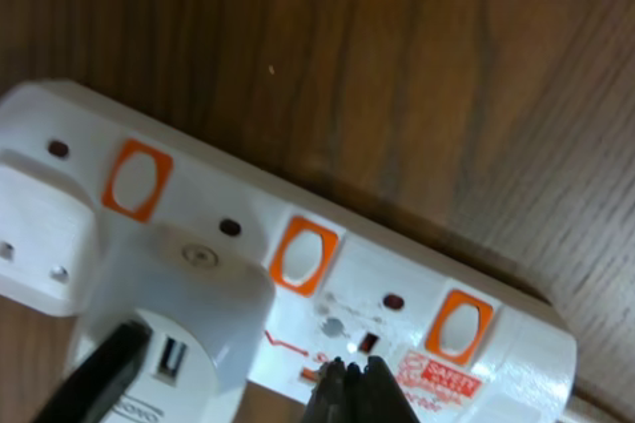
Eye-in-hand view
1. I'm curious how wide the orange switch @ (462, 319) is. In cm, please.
1.6 centimeters
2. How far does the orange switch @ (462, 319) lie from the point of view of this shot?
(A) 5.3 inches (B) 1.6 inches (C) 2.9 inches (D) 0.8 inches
A
